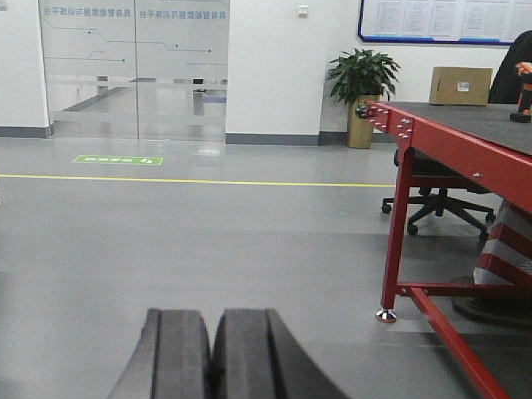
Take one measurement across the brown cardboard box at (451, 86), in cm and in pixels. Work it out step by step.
True size ≈ 22.5 cm
Edges: (431, 86), (489, 86)
Size in the image = 489 − 431 = 58 px
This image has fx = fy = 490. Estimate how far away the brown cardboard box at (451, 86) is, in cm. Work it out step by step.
Distance = focal length × true size / size in the image = 490 × 22.5 / 58 = 190.1 cm
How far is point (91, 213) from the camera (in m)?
2.956
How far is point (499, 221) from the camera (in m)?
1.904
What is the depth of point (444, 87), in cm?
202.8
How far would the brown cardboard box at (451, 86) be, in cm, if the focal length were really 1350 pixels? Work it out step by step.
Distance = focal length × true size / size in the image = 1350 × 22.5 / 58 = 523.7 cm
